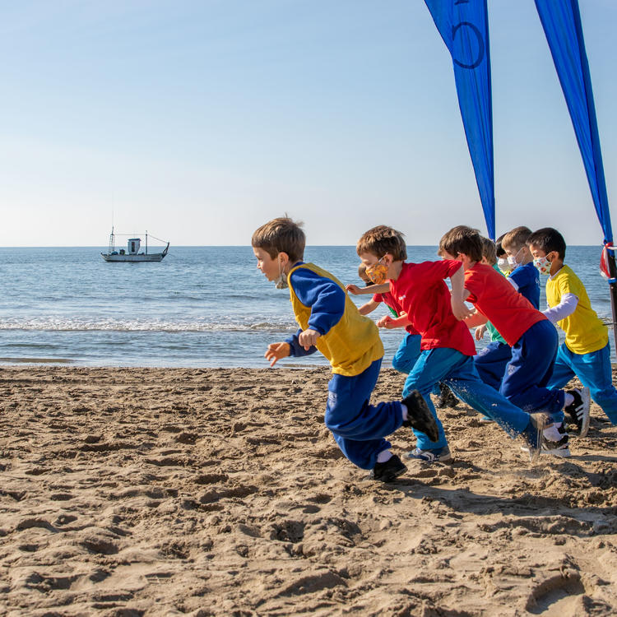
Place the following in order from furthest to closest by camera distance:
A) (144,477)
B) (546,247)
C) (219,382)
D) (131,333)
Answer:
(131,333) → (219,382) → (546,247) → (144,477)

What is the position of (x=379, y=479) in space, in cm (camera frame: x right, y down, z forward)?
(44, 106, 396)

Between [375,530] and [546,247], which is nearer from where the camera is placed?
[375,530]

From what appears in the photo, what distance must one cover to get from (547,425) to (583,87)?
316cm

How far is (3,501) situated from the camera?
140 inches

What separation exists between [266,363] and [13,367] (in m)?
3.98

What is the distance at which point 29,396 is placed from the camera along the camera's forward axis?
699cm

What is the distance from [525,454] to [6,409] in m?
4.85

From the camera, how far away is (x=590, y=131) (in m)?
5.71

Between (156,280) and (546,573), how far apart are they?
43848 millimetres

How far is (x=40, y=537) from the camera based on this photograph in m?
3.08

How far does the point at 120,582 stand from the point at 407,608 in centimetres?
118

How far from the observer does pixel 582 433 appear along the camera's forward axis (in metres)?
4.89

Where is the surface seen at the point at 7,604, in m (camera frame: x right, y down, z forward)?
(-1.14, 1.12, 2.42)

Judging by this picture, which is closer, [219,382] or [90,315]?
[219,382]

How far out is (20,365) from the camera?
1030 cm

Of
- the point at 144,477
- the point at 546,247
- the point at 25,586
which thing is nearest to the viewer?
the point at 25,586

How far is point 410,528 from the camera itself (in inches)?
126

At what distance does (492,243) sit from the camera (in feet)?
16.0

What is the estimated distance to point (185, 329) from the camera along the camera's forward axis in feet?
53.3

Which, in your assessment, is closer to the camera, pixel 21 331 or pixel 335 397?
pixel 335 397

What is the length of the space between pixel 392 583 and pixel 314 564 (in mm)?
369

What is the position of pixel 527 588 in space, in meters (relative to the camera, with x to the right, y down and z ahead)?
(0.87, 1.12, 2.54)
